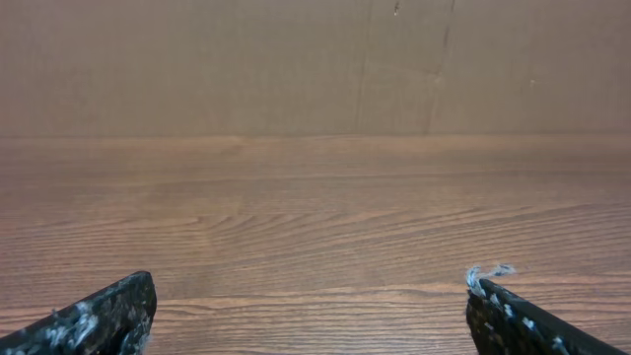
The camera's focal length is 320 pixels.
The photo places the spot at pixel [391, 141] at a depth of 61 centimetres.
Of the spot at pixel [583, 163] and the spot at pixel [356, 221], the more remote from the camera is the spot at pixel [583, 163].
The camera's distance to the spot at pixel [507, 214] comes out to 42 centimetres.
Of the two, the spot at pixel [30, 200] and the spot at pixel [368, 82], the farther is the spot at pixel [368, 82].
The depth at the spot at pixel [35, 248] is 34 centimetres.
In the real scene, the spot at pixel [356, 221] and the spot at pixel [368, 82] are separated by 30 centimetres, point to point.
